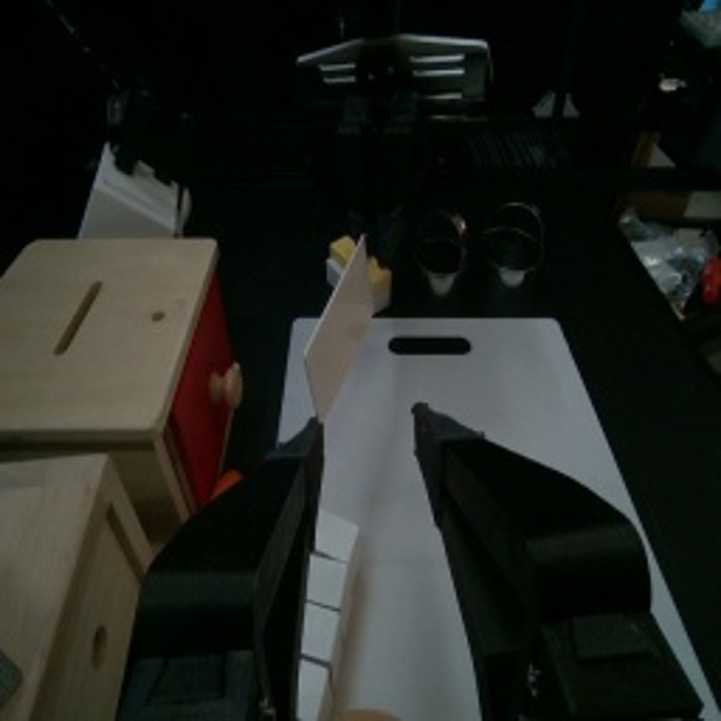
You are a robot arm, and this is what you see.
Input: what is distance of point (342, 249) to the camera
In centimeters, please. Tell me briefly.
Output: Estimated at 46.8 cm.
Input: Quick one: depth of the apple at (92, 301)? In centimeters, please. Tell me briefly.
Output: This photo doesn't show any apple.
Input: Tell me how far into the scene the holder at (198, 409) sits, measured from the camera. In centimeters, please. Tell me briefly.
Output: Depth: 28.7 cm.
